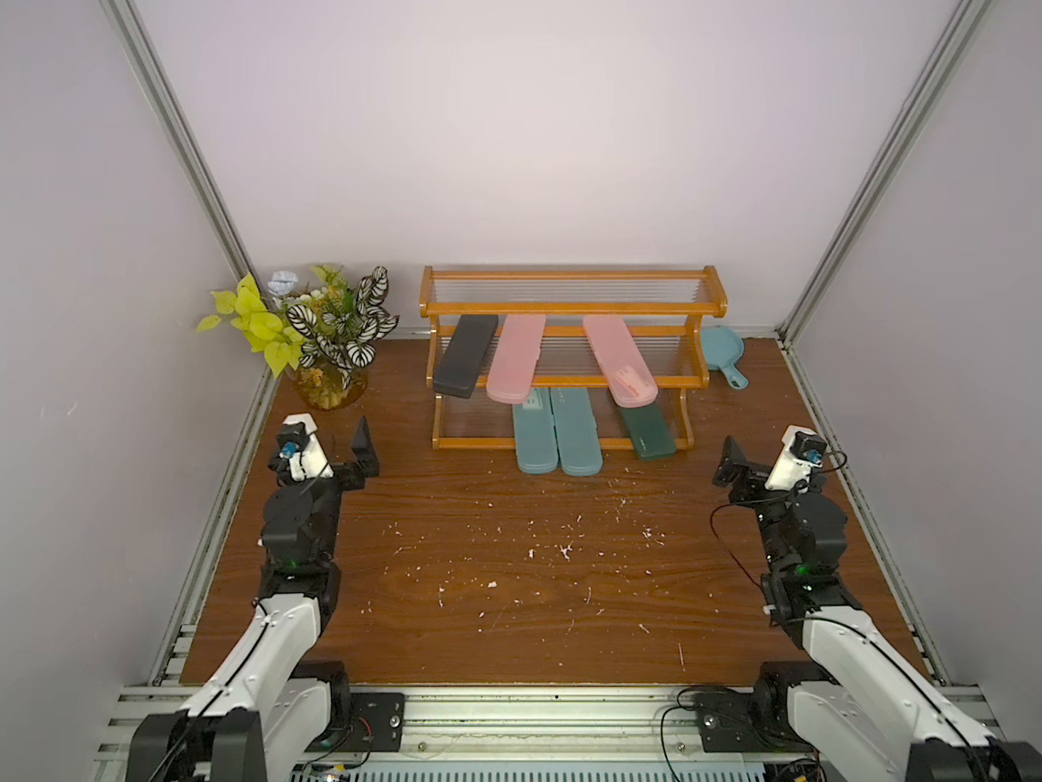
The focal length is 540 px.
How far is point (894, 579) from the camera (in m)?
0.922
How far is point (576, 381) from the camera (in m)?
0.944
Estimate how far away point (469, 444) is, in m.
1.022
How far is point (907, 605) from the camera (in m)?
0.896
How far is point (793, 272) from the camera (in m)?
1.118
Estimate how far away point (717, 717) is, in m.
0.745
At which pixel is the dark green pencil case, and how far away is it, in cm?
(653, 438), 100.6 cm
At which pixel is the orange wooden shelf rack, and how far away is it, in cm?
(615, 354), 96.0 cm
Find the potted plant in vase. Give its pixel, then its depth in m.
(320, 335), 0.879 m
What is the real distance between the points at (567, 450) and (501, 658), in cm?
36.1
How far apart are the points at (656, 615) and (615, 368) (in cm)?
40.3
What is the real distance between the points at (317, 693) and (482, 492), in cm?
42.9
